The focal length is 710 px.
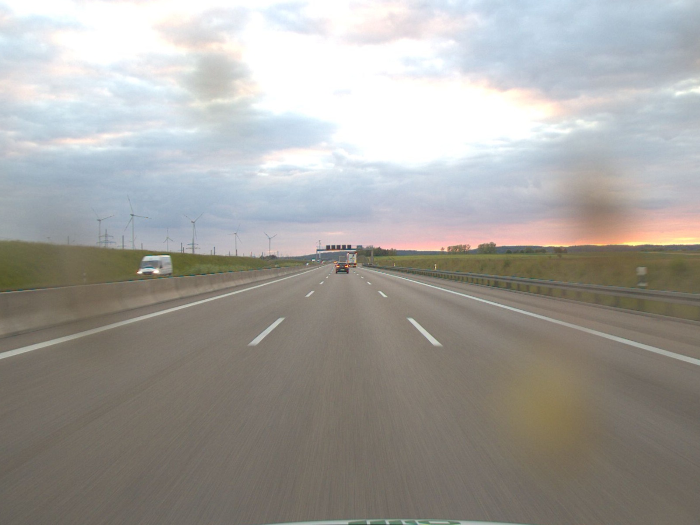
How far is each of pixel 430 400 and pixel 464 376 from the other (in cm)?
179

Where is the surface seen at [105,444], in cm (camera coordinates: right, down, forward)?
(-203, 144, 593)

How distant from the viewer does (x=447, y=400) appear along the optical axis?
25.7 feet

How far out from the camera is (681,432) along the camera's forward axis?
646 centimetres

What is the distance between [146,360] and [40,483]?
6.04 m

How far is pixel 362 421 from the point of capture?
6883 mm

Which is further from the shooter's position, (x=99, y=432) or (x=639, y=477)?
(x=99, y=432)

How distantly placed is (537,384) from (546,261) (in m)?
37.5

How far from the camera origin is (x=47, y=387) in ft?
27.8

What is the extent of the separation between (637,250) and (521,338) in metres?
20.5

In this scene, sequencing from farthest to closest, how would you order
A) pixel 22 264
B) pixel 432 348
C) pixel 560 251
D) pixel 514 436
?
pixel 22 264 > pixel 560 251 > pixel 432 348 > pixel 514 436

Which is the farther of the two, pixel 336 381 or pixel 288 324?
pixel 288 324

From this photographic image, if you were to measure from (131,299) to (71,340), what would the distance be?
8.35 m

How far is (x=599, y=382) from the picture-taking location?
908cm

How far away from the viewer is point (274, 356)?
37.5ft

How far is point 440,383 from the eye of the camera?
29.5ft

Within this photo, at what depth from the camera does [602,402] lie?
7.79 metres

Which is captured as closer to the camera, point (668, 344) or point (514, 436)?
point (514, 436)

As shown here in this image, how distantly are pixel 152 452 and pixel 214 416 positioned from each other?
4.47 feet

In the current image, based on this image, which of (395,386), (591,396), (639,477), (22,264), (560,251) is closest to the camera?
(639,477)

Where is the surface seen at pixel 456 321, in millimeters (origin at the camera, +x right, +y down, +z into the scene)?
(2774, 1475, 18415)

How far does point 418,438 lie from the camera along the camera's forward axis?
6.23m

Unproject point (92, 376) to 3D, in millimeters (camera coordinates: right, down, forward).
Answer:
(-3334, 1407, 9228)
